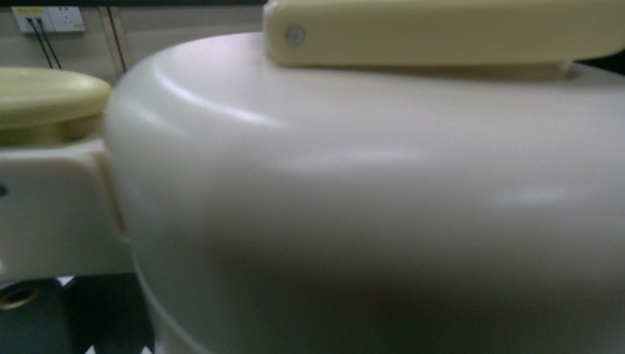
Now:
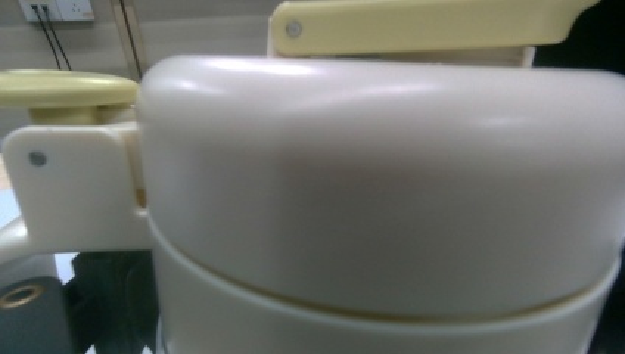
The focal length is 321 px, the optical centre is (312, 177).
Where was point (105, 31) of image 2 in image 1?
[95, 41]
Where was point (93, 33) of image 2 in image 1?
[83, 43]
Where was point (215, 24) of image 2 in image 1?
[197, 33]
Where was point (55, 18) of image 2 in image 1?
[48, 29]
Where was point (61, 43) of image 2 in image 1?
[55, 52]
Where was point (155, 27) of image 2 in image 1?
[141, 36]
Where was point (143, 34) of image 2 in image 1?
[130, 43]
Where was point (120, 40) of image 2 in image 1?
[108, 49]
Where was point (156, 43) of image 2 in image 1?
[143, 51]
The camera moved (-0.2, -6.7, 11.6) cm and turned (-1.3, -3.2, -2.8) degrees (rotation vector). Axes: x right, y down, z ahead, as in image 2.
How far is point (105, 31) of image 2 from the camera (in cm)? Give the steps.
Same point in image 1: (95, 41)
Lens distortion: small
With the camera's turn undone = (95, 41) rotated by (1.3, 3.2, 2.8) degrees = (125, 27)
Parallax in x = 125 - 105 = 20 px
Pixels from centre = 125 - 312 = -187 px
Depth = (focal length * move right - pixels from centre * move ahead) / parallax = (321 * (-0.2) - (-187) * 11.6) / 20 = (-64.2 - (-2169.2)) / 20 = 2105 / 20 = 105.2 cm
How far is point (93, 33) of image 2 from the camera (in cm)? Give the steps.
Same point in image 1: (83, 43)
Lens distortion: small
With the camera's turn undone = (83, 43) rotated by (1.3, 3.2, 2.8) degrees = (114, 29)
Parallax in x = 114 - 93 = 21 px
Pixels from centre = 114 - 312 = -198 px
Depth = (focal length * move right - pixels from centre * move ahead) / parallax = (321 * (-0.2) - (-198) * 11.6) / 21 = (-64.2 - (-2296.8)) / 21 = 2232.6 / 21 = 106.3 cm
